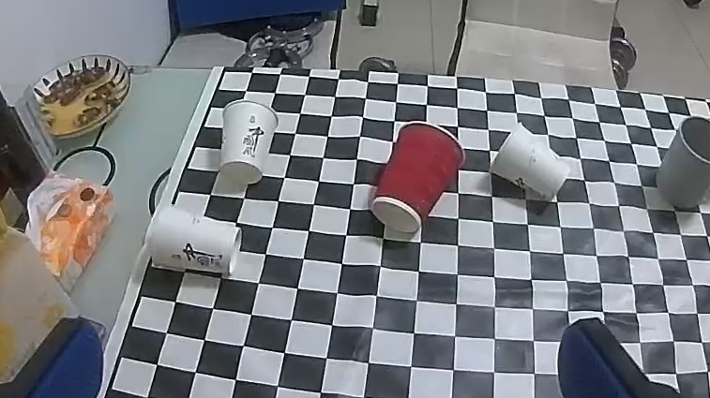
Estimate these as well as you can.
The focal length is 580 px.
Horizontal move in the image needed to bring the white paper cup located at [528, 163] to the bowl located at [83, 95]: left.
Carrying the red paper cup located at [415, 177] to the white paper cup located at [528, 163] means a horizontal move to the right in the frame.
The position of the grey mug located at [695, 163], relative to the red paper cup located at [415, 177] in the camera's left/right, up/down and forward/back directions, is 36.5 cm to the right, 1.5 cm up and 2.8 cm back.
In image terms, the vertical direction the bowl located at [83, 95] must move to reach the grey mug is down.
